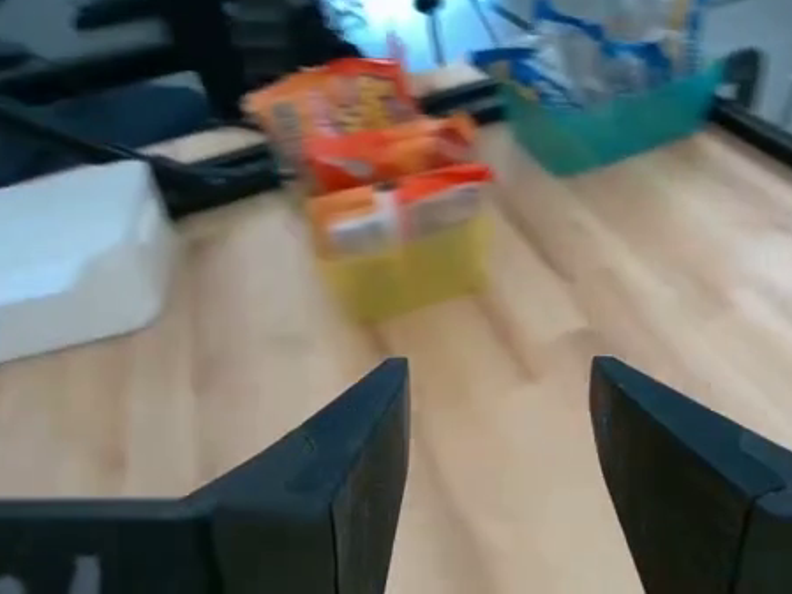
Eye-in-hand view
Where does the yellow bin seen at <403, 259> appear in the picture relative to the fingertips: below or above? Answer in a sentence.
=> The yellow bin seen at <403, 259> appears above the fingertips in the picture.
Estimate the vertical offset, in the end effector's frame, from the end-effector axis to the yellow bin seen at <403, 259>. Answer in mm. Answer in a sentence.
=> The up/down offset of the yellow bin seen at <403, 259> from the tool axis, in the gripper's own frame, is 69 millimetres down.
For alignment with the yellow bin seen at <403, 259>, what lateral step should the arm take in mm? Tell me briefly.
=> 45 millimetres left, roughly.
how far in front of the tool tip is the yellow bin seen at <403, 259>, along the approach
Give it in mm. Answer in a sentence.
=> The yellow bin seen at <403, 259> is 276 millimetres ahead.
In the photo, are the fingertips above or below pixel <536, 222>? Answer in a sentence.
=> In the photo, the fingertips are below pixel <536, 222>.
